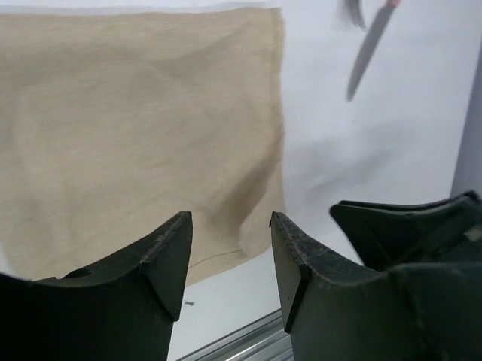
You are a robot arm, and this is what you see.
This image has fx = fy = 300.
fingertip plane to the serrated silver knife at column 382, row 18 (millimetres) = 288
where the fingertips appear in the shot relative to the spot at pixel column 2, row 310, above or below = above
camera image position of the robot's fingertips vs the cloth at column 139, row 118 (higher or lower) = lower
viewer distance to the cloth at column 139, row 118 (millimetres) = 239
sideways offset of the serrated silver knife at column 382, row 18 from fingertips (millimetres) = right by 171
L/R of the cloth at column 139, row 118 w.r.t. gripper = left
